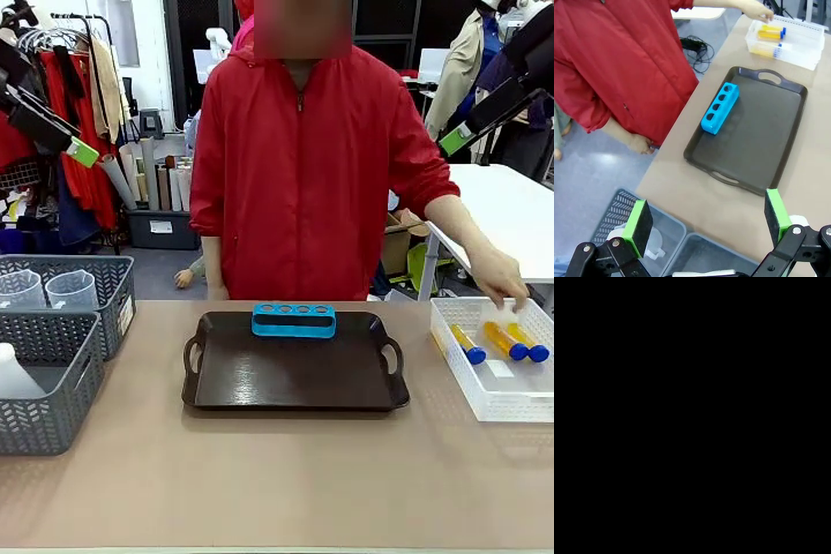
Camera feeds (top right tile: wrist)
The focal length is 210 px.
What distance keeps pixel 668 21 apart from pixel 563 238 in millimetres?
2062

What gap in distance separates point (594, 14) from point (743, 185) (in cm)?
60.7

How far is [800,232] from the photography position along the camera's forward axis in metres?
0.083

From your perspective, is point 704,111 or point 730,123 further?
point 704,111

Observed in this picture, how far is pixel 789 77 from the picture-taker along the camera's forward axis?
0.680m

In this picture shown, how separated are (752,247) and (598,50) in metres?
0.665

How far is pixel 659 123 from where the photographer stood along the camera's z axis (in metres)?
0.780

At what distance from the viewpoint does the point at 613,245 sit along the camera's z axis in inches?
3.51

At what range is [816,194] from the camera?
0.504 metres

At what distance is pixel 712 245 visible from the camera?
513 mm

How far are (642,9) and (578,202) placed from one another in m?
1.840

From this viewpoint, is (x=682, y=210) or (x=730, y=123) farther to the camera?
(x=730, y=123)

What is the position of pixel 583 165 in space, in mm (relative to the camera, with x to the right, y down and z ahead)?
(-1101, 274, 1907)

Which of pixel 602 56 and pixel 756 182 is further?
pixel 756 182

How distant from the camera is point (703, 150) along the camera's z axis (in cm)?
64.1

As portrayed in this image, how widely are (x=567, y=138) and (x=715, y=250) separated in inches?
88.03

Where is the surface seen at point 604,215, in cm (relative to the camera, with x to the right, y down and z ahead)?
(-23.3, 20.2, 49.7)

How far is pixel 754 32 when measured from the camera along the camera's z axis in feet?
2.494

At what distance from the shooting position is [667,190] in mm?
618

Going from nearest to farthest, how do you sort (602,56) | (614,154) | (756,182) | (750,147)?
(602,56), (756,182), (750,147), (614,154)

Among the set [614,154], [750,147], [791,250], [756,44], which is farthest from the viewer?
[614,154]

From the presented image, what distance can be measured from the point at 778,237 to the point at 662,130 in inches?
29.55

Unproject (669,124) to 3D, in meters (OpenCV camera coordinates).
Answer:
(-0.089, -0.055, 0.815)
